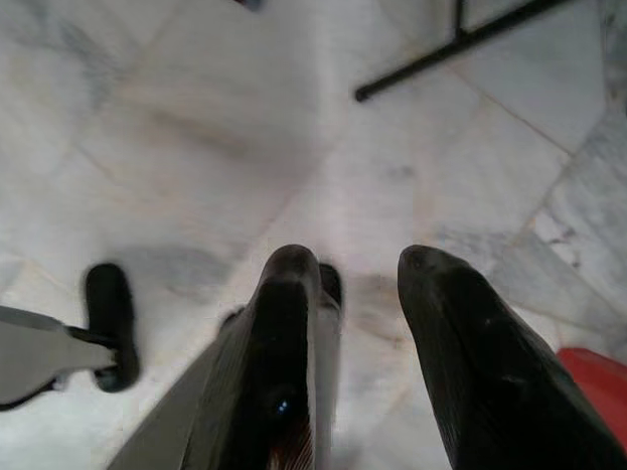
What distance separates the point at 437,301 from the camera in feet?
0.241

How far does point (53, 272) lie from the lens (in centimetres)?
64.8

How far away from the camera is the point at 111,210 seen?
2.119 ft

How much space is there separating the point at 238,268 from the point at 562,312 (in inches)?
20.64

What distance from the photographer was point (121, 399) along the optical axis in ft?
2.118

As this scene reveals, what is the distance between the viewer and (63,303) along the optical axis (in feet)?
2.124

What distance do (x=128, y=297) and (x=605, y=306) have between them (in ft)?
2.497

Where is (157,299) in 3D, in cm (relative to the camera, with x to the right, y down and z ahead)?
(-24.7, 10.2, 64.4)

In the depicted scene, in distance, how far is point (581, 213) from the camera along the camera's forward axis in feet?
2.119

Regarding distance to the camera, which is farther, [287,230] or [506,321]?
[287,230]

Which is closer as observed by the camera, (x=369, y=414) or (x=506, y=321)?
(x=506, y=321)

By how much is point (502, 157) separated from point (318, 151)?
0.969ft

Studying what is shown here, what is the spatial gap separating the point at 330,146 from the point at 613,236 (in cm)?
47.7

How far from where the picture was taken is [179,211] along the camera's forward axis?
2.113 feet

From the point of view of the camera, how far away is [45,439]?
0.650 m

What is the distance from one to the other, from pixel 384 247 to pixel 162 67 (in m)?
0.457

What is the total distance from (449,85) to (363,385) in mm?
499

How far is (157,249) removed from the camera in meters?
0.644

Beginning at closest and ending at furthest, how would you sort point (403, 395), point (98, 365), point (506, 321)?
point (506, 321) → point (98, 365) → point (403, 395)

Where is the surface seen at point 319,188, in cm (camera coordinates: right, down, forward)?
(1.0, -7.3, 64.3)

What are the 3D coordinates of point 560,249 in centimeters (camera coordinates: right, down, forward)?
(39.7, 2.3, 64.7)

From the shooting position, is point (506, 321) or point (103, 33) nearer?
point (506, 321)

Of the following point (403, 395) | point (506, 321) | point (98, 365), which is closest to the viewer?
point (506, 321)
